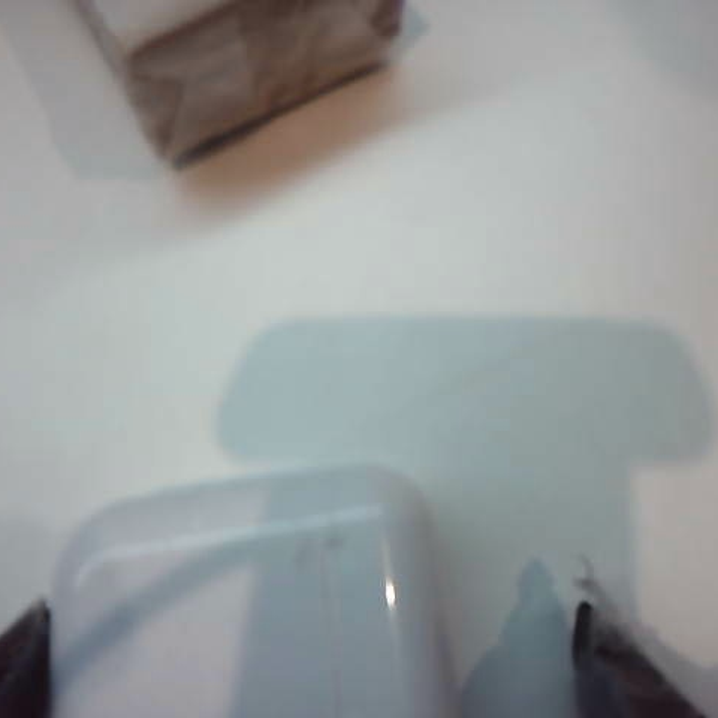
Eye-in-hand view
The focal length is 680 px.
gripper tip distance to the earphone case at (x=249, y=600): 0.4 inches
